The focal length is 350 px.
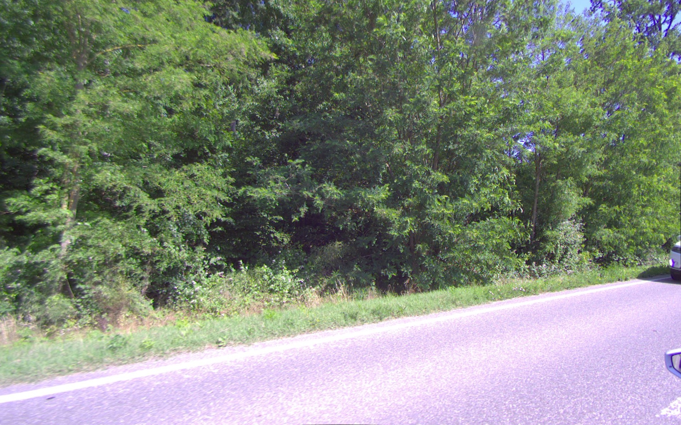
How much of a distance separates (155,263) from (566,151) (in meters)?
13.7

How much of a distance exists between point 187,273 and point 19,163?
30.0 ft

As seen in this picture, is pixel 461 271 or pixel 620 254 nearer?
pixel 461 271

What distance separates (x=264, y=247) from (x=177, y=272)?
12.0ft

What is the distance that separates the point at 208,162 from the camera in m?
10.3

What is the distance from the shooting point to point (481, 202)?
863cm

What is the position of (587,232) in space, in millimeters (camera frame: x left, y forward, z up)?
(-10730, 15322, -730)

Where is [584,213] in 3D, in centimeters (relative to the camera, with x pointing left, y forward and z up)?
(-1099, 1589, 8)

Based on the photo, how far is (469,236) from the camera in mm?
8623

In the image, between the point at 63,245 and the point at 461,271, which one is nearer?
the point at 63,245

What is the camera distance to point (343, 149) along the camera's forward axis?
1120 cm

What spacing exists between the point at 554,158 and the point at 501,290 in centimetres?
801

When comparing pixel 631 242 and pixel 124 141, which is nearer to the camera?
pixel 124 141

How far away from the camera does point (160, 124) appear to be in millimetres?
8824

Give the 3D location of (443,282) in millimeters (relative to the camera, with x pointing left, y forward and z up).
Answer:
(-2758, 9627, -1780)

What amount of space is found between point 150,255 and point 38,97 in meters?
4.05

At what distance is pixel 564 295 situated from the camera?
6891 mm

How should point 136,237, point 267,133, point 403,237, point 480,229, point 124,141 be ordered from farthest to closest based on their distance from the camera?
point 267,133 > point 403,237 > point 480,229 > point 136,237 > point 124,141

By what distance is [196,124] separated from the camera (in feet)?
27.5

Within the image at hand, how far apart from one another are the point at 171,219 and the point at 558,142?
12597 millimetres

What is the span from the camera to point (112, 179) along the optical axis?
279 inches

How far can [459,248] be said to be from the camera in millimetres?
9810

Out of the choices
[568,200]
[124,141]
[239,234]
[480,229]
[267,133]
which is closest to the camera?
[124,141]
